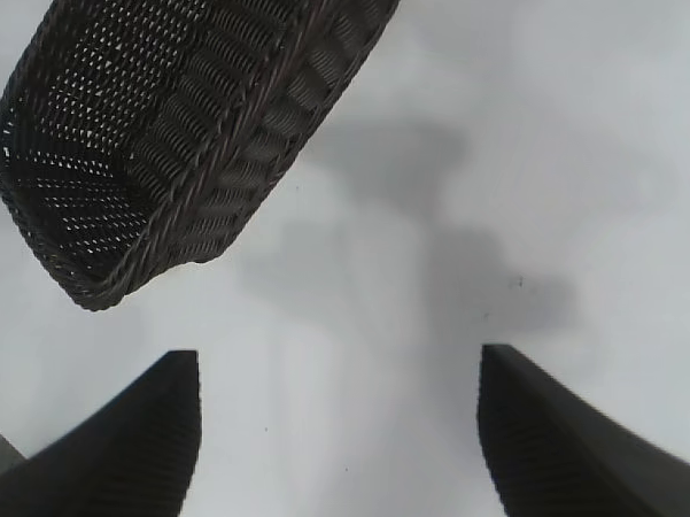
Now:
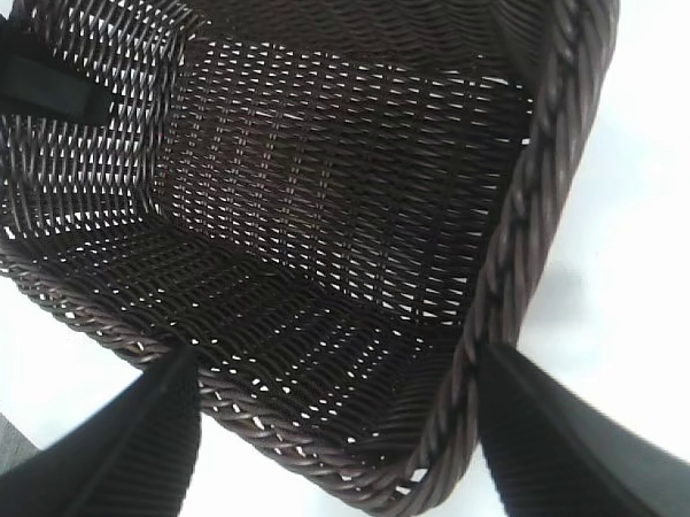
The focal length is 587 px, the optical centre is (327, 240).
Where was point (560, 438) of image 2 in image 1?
on the gripper
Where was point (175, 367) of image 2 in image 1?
on the gripper
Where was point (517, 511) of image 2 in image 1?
on the gripper
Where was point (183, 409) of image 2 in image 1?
on the gripper
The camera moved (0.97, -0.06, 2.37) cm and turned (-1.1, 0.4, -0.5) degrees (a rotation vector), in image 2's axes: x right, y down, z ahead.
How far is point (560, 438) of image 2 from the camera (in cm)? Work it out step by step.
Match in image 1: it moves with the camera, so can't triangulate
Estimated depth: about 8.4 cm
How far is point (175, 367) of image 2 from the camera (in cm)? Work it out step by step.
Match in image 1: it moves with the camera, so can't triangulate
Estimated depth: about 10.8 cm
